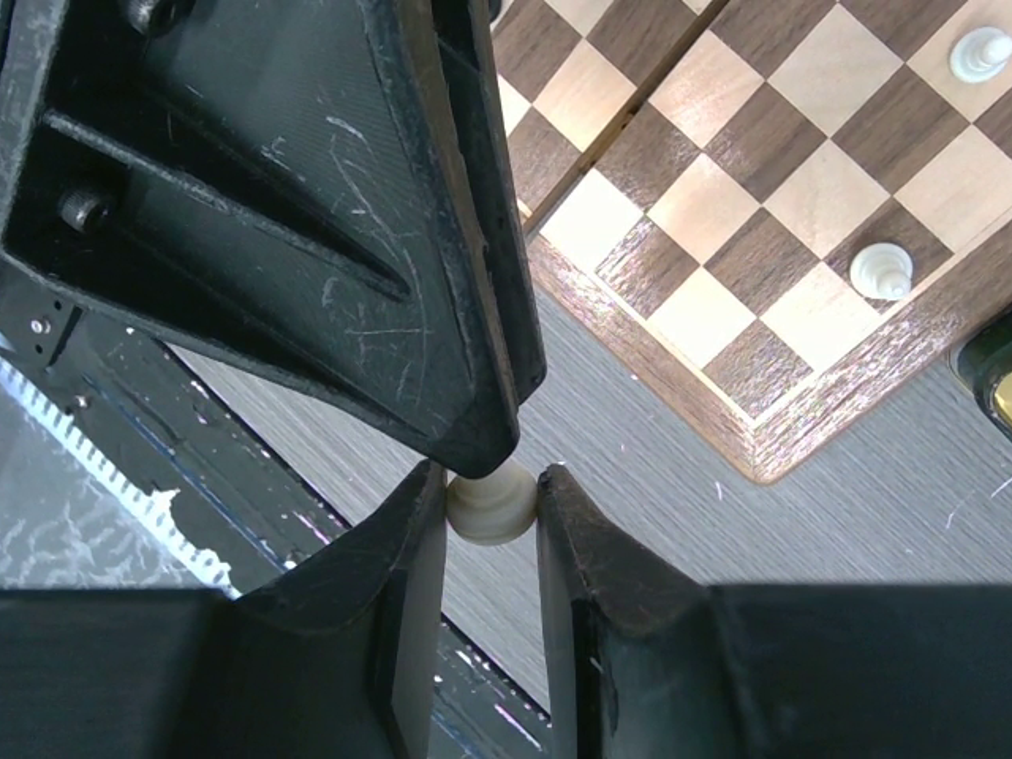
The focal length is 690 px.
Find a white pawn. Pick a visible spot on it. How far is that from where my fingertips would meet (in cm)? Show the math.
Where the fingertips would meet: pixel (488, 471), depth ≈ 14.9 cm
White pawn: pixel (982, 51), depth ≈ 21.3 cm
Forward = object depth − fingertip depth = 21.3 − 14.9 = 6.4 cm
Right of the fingertips ≈ 15.5 cm
Down from the fingertips ≈ -12.4 cm
Straight-line distance = √(forward² + right² + down²) = √(6.4² + 15.5² + (-12.4)²) = 20.9 cm
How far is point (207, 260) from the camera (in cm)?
10.0
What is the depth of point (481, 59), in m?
0.102
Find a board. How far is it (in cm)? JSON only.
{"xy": [805, 146], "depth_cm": 24.1}
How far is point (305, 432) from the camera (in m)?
0.396
